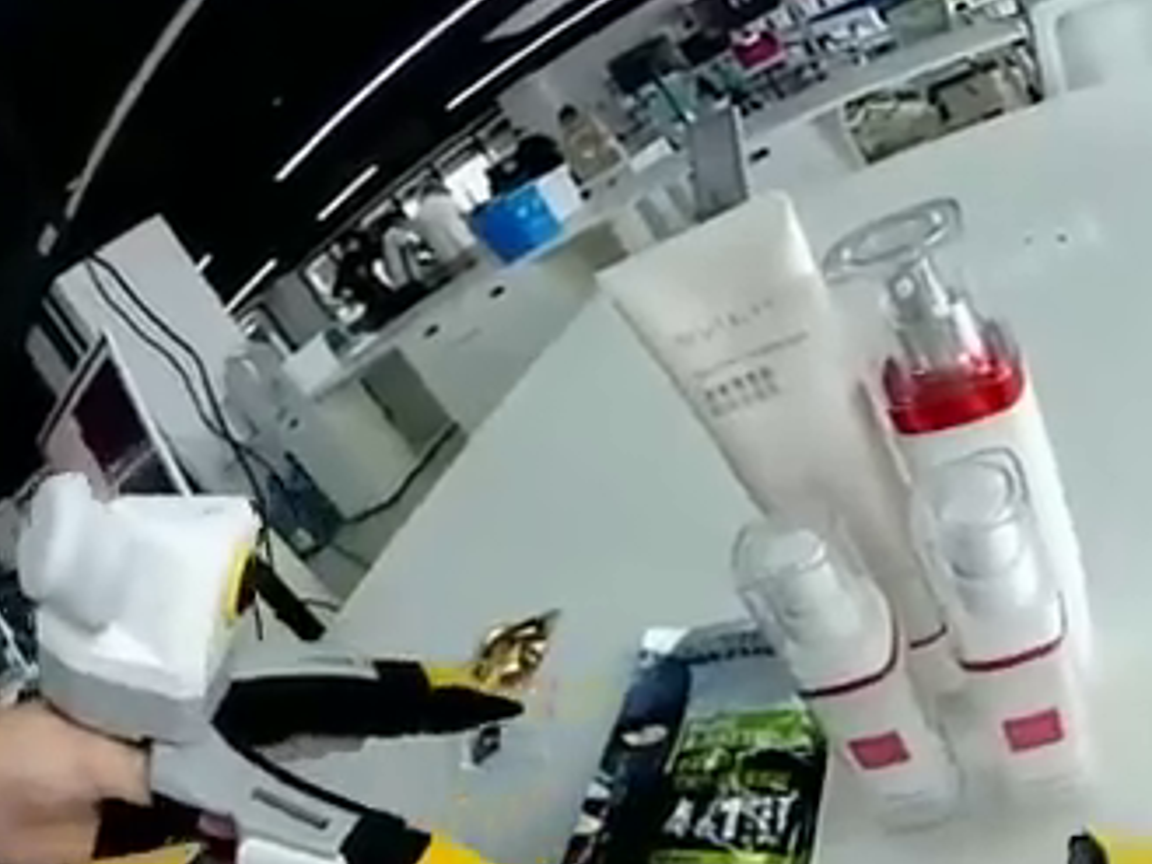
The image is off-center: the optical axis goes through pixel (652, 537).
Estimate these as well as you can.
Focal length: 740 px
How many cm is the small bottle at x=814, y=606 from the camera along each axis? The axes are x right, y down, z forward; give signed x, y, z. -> (4.1, 1.9, 17.0)
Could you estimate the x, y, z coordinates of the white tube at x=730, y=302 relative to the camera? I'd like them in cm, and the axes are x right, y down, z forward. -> (2.4, -6.0, 19.0)
